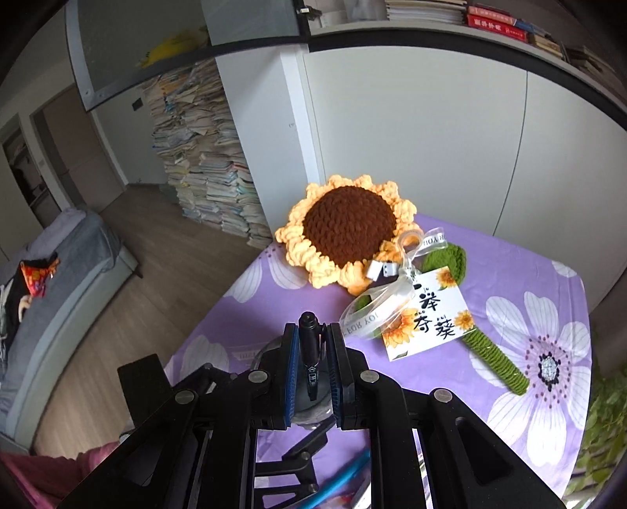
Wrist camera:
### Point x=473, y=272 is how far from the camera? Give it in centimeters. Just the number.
30.3

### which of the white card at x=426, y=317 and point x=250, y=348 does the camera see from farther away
point x=250, y=348

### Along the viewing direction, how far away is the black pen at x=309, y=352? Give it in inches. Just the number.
4.6

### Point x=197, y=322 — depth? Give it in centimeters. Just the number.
97.4

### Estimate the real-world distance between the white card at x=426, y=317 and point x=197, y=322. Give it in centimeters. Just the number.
98.5

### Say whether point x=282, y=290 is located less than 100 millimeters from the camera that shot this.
No

